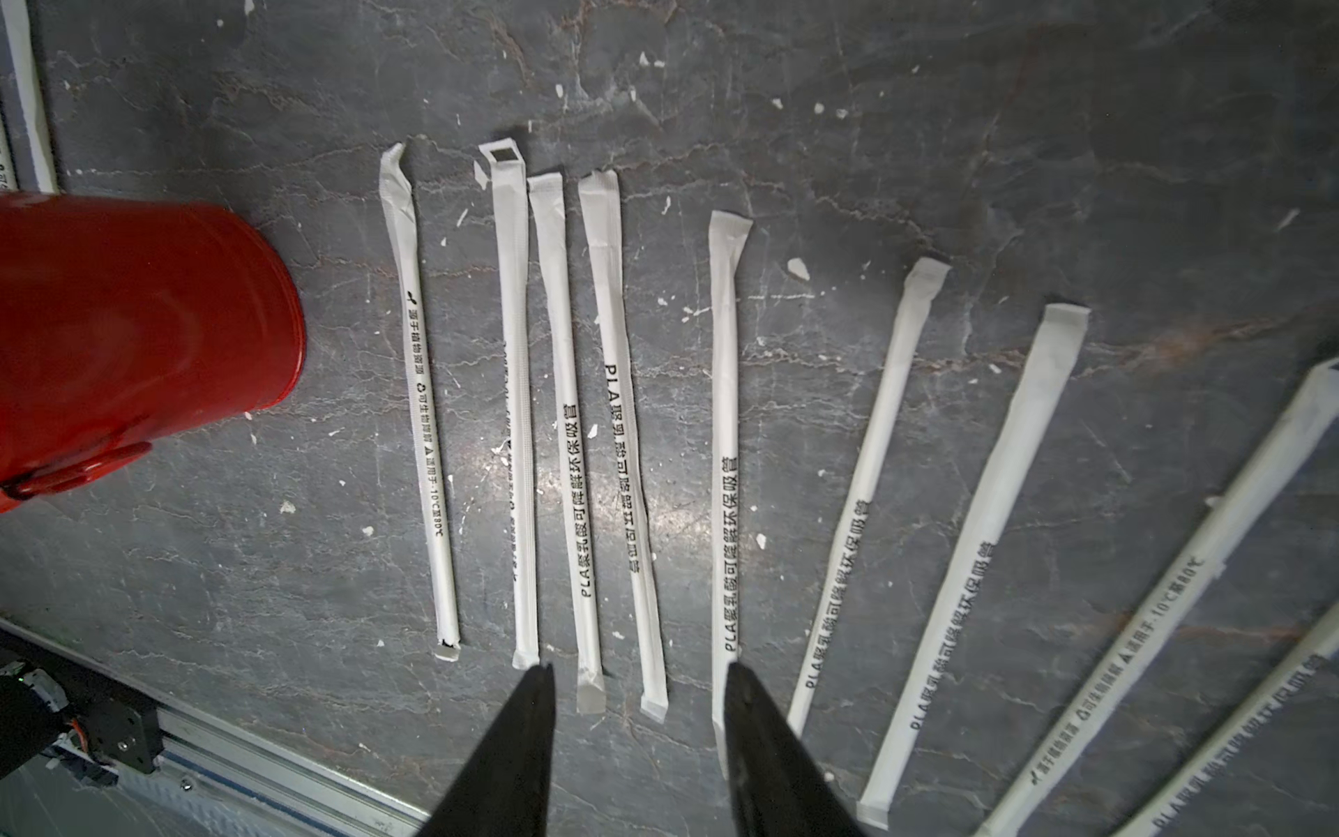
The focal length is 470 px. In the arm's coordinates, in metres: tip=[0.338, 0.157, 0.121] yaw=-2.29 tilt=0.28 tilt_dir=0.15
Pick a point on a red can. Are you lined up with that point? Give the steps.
Red can: pixel (150, 309)
Where the gripper would land: (704, 470)
Offset right in the picture ~ -0.194 m
Offset up in the picture ~ 0.063 m
Picture right, in the arm's axes = (cos(yaw), sin(yaw)) = (cos(-2.29), sin(-2.29)) = (-0.659, -0.752)
Picture up, in the arm's axes = (-sin(yaw), cos(yaw)) = (0.752, -0.659)
Move = offset right * picture right + offset up * picture up = -0.194 * (-0.659, -0.752) + 0.063 * (0.752, -0.659) = (0.175, 0.104) m
Goal = tip + move = (0.338, 0.157) + (0.175, 0.104) = (0.513, 0.261) m
Length of the move = sqrt(0.175**2 + 0.104**2) = 0.204 m
Lined up (within 0.02 m)? 0.204 >= 0.02, so no
